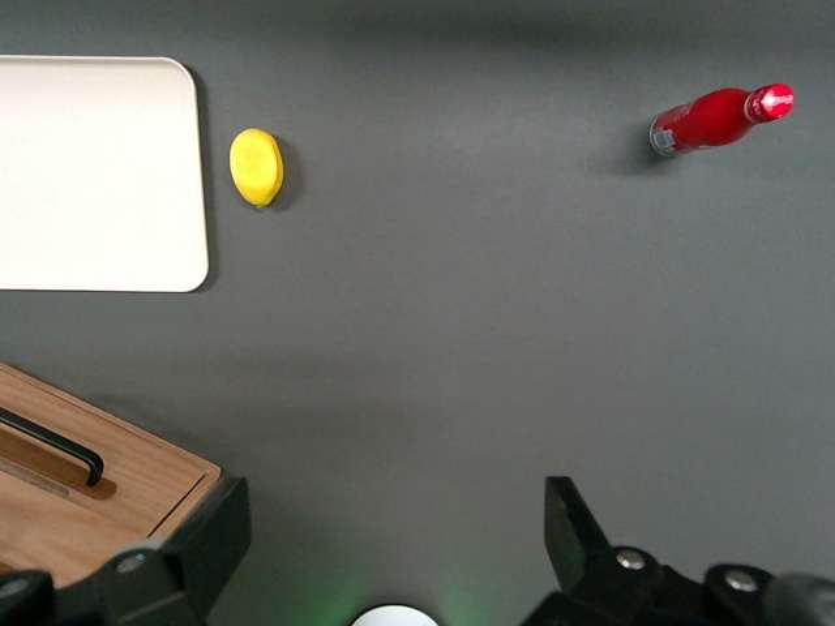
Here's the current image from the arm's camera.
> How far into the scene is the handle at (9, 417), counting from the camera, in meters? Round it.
Approx. 0.53 m.
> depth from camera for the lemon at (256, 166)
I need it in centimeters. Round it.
Approx. 56 cm.
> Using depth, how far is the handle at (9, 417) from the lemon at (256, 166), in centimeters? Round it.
Approx. 38 cm.
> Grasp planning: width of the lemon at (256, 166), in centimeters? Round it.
Approx. 6 cm.
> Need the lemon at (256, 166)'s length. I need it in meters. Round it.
Approx. 0.08 m.
